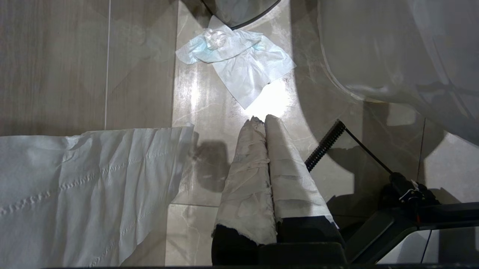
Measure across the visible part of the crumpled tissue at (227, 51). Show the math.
True size ≈ 19.5 cm
Endpoints: (203, 33), (269, 83)
Apparent size = √((269 − 203)² + (83 − 33)²) = 83 px
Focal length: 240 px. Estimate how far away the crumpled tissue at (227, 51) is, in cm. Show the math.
Depth = focal length × true size ÷ apparent size = 240 × 19.5 ÷ 83 = 56.4 cm
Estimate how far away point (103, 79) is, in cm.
33.3
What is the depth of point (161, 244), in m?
0.574
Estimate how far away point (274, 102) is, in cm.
58.4
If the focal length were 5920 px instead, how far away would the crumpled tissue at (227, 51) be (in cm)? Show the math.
Depth = focal length × true size ÷ apparent size = 5920 × 19.5 ÷ 83 = 1390.8 cm
